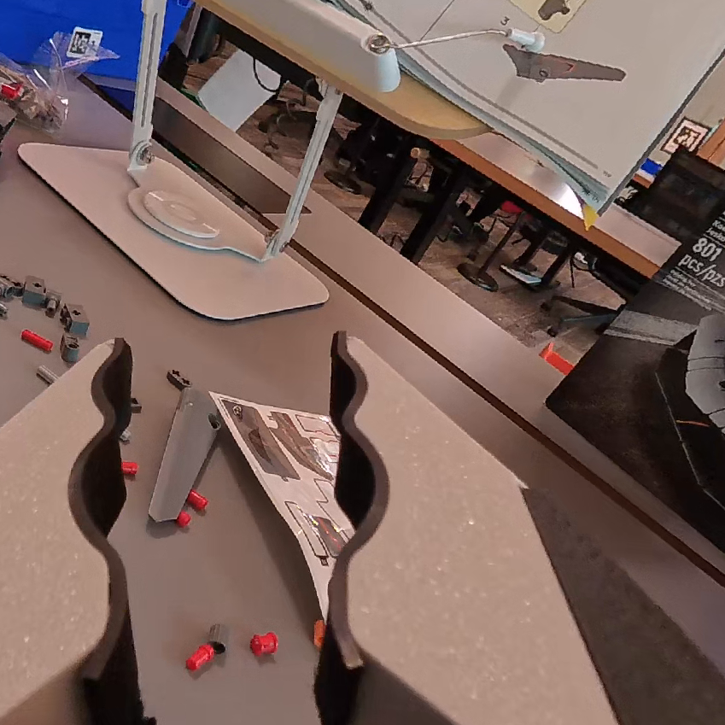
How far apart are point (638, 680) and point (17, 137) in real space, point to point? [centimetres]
55.9cm
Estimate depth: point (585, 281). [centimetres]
513.0cm
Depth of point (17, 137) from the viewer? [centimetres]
50.1cm
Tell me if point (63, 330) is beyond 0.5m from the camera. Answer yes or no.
no
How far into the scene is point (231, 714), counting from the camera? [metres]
0.219m
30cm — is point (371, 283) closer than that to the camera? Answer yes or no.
no
